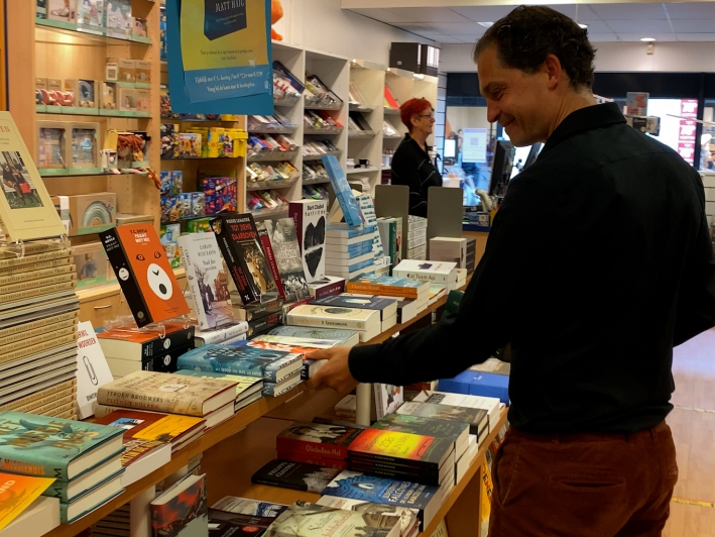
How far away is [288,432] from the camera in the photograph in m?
2.64

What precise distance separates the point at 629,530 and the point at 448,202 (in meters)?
2.77

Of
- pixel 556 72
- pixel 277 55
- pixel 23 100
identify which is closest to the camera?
pixel 556 72

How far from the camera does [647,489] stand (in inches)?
67.2

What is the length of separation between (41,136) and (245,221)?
261 cm

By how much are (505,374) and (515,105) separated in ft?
7.86

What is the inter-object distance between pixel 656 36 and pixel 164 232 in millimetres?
8434

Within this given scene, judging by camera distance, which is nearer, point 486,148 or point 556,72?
point 556,72

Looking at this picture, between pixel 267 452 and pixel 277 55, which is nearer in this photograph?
pixel 267 452

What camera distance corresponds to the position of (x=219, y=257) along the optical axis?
2406 mm

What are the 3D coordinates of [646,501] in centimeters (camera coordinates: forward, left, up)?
(172, -57, -46)

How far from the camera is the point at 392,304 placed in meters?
2.84

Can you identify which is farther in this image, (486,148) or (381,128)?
(486,148)

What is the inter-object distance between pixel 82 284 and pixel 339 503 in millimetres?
3196

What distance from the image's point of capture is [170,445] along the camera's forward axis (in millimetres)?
1627

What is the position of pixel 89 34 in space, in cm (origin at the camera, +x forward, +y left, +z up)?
(507, 154, 134)

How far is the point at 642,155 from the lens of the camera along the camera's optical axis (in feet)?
5.37

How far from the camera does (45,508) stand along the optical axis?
1316 millimetres

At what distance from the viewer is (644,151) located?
164 cm

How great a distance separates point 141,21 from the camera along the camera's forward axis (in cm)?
536

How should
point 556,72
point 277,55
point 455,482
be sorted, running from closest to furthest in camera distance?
1. point 556,72
2. point 455,482
3. point 277,55

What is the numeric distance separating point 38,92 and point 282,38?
128 inches

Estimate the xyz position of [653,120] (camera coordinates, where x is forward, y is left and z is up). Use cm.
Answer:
(894, -302, 150)
